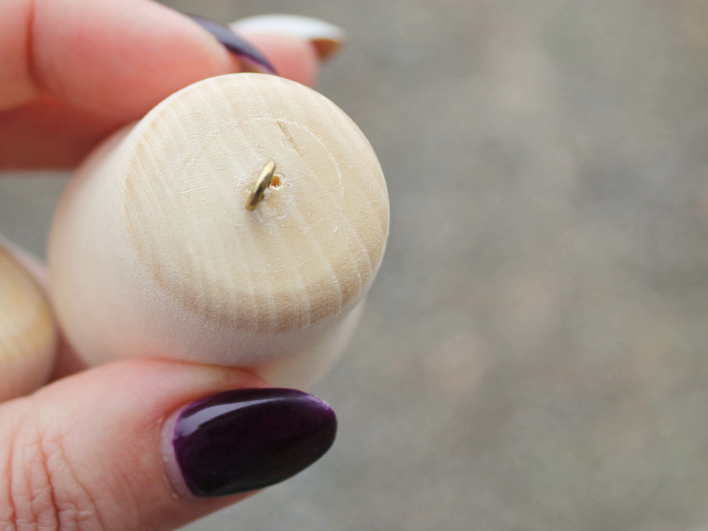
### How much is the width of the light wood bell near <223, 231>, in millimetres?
32 millimetres

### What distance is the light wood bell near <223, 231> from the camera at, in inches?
4.3 inches

